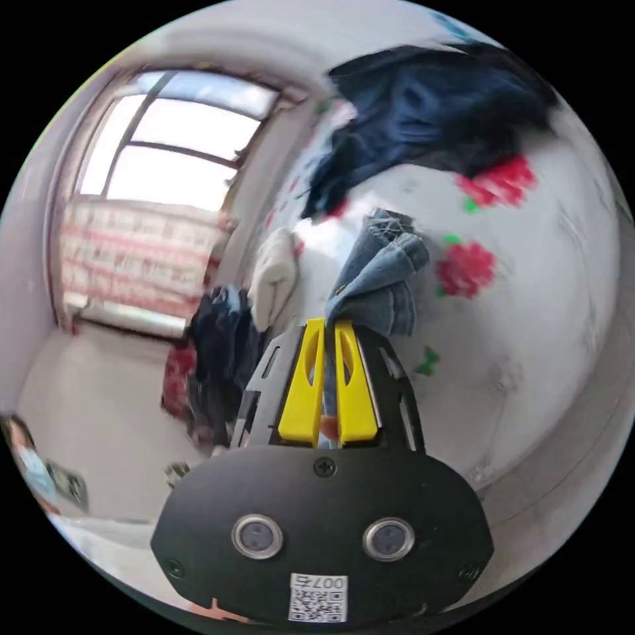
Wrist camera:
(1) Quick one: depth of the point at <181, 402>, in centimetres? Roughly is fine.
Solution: 123 centimetres
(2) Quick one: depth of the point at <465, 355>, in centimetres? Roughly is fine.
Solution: 18 centimetres
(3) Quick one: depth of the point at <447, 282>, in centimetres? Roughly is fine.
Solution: 21 centimetres
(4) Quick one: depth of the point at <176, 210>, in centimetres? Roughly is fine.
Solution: 110 centimetres
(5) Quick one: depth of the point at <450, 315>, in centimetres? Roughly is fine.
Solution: 20 centimetres
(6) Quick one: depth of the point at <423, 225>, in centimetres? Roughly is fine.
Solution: 24 centimetres
